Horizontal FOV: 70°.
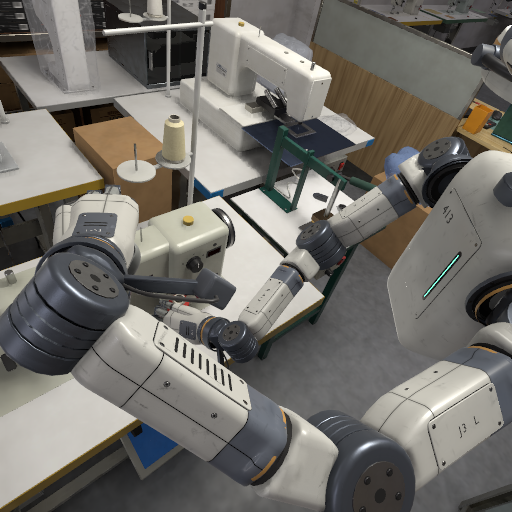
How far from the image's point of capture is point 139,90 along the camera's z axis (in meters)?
1.857

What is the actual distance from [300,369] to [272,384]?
161 mm

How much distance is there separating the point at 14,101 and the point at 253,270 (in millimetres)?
2031

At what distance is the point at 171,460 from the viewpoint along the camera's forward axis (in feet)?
4.518

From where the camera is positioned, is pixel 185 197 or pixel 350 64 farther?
pixel 350 64

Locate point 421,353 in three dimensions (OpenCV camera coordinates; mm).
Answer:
(272, 160, 604)

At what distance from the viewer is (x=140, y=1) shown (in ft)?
6.390

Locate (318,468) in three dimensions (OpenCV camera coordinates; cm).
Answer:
(4.6, 15.7, 27.1)

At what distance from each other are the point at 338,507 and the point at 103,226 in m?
0.294

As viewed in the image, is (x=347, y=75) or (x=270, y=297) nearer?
(x=270, y=297)

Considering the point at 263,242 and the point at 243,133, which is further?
the point at 243,133

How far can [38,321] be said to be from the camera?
210mm

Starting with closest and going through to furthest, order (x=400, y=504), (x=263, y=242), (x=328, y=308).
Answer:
(x=400, y=504) → (x=263, y=242) → (x=328, y=308)

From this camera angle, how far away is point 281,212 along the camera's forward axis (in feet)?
4.439

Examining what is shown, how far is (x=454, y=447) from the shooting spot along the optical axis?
0.320 metres

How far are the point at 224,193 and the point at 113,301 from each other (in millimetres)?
1229

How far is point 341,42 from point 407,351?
79.47 inches

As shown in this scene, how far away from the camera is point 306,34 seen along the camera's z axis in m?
3.635

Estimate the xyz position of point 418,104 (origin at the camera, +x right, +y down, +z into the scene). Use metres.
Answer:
(0.985, -0.918, 2.228)

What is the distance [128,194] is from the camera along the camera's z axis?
1.372 m

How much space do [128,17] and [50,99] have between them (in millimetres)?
513

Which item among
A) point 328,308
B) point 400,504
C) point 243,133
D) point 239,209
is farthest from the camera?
point 328,308

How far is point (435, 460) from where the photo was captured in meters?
0.312
